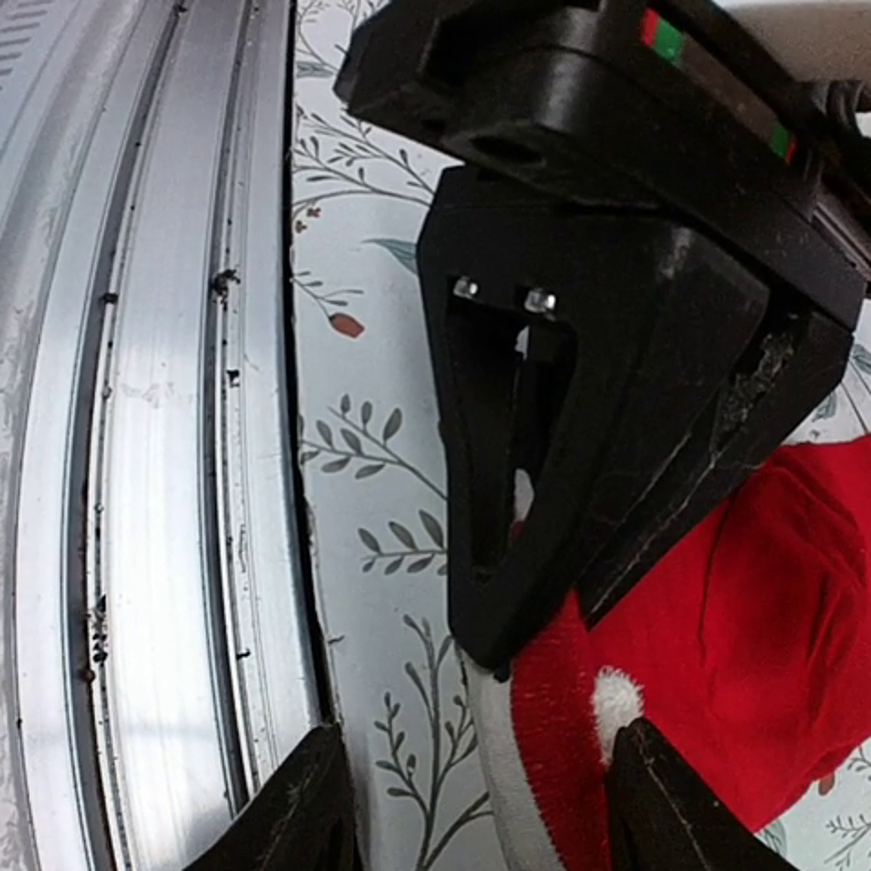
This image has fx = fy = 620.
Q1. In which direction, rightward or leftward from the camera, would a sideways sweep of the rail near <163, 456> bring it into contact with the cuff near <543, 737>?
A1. rightward

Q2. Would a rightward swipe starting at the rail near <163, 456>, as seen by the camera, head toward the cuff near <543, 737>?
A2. yes

